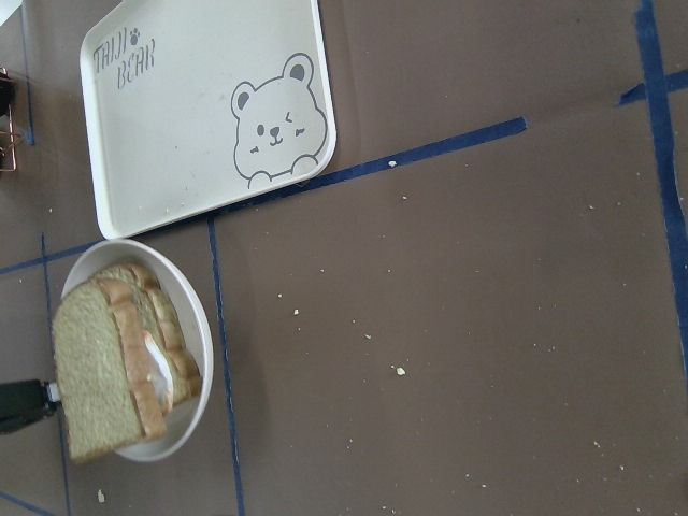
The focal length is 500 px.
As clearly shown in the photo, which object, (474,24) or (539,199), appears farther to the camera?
(474,24)

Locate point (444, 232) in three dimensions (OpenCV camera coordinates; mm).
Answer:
(71, -17, 354)

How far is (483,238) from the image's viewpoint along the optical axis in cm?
33.7

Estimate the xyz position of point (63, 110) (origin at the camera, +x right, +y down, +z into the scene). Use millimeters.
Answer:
(-395, -205, 696)

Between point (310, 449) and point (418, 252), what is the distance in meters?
0.21

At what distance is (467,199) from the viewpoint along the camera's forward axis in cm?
34.3

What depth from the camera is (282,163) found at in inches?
17.49

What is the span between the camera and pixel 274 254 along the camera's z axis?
45.7 cm

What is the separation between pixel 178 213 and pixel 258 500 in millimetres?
304

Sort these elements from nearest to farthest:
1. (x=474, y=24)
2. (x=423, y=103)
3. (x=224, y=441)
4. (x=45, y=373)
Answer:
(x=474, y=24)
(x=423, y=103)
(x=224, y=441)
(x=45, y=373)

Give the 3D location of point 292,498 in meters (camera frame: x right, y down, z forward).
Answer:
(-0.048, 0.221, 0.453)

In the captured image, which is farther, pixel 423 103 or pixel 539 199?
pixel 423 103

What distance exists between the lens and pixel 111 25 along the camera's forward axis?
607 mm

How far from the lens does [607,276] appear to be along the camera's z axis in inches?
11.51

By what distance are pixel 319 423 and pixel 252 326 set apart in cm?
11.3

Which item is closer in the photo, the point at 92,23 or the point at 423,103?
the point at 423,103

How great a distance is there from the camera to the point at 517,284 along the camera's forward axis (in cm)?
32.4

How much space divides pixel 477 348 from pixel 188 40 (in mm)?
424

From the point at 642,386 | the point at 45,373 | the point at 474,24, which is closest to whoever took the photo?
the point at 642,386

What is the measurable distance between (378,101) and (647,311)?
232 millimetres

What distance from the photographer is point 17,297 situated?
0.82 meters

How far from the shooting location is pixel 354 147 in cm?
39.8

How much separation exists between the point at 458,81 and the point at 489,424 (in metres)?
0.24
